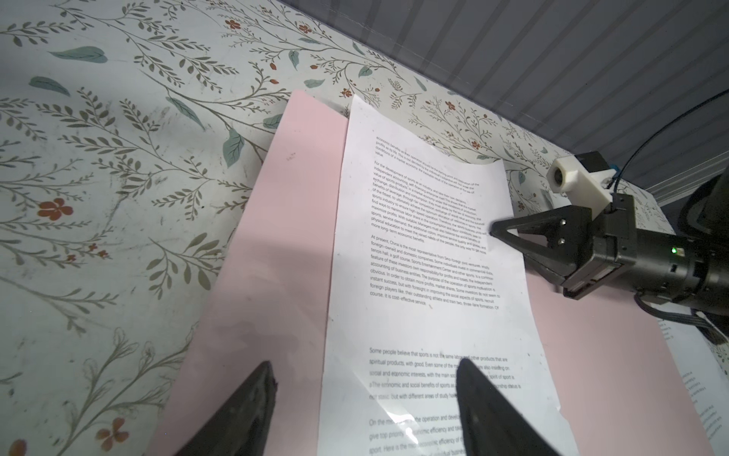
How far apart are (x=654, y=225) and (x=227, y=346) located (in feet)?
2.609

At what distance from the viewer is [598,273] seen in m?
0.224

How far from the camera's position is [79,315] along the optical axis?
141 millimetres

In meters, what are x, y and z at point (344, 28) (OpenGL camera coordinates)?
(-0.034, 0.300, -0.413)

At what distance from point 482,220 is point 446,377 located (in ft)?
0.559

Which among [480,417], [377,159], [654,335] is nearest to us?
[480,417]

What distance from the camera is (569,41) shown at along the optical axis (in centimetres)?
41.0

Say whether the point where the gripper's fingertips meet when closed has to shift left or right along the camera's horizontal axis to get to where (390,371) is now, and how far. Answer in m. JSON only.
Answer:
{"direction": "right", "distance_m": 0.019}

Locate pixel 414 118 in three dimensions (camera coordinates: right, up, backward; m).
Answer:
(0.069, 0.142, -0.355)

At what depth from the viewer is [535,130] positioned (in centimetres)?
54.8

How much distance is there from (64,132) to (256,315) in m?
0.181

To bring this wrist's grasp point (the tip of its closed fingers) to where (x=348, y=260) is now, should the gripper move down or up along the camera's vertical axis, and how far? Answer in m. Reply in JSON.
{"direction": "up", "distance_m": 0.028}

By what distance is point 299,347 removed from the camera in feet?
0.516

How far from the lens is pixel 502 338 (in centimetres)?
23.6

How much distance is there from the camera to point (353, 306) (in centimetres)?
18.2

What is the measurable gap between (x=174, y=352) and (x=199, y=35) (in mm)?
285

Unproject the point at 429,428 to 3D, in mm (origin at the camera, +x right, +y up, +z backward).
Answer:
(44, -128, -175)

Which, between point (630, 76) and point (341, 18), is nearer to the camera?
point (341, 18)

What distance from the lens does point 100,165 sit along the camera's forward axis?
6.95 inches

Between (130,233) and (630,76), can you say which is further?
(630,76)

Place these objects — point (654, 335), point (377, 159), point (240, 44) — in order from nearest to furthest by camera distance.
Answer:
point (377, 159)
point (240, 44)
point (654, 335)

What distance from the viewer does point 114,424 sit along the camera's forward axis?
12.9cm

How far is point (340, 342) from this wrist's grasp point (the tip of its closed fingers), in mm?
79

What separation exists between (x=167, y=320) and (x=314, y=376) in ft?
0.310

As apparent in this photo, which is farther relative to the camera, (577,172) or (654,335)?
(654,335)

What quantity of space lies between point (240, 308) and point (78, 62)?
0.230 metres

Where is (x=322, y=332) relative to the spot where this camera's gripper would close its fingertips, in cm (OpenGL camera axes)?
(-2.7, -1.2, -7.2)
